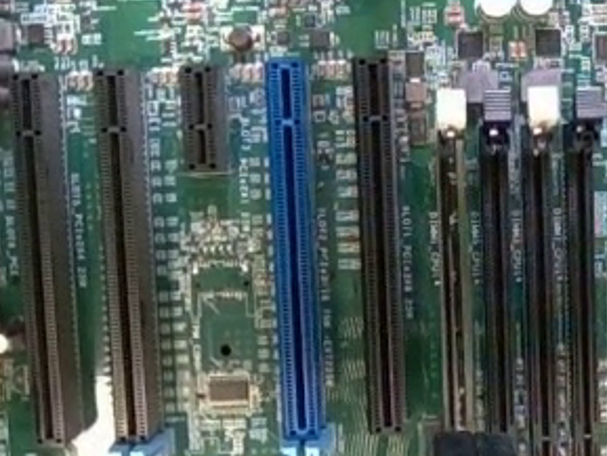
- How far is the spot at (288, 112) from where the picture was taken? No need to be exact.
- 20 centimeters
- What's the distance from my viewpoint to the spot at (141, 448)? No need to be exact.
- 21 centimeters
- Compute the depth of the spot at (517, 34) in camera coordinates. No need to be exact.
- 20 centimeters
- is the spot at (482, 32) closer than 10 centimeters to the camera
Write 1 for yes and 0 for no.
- 0
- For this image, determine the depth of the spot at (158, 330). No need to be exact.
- 21 centimeters
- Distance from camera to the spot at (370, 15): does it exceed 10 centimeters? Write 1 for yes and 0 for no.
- 1
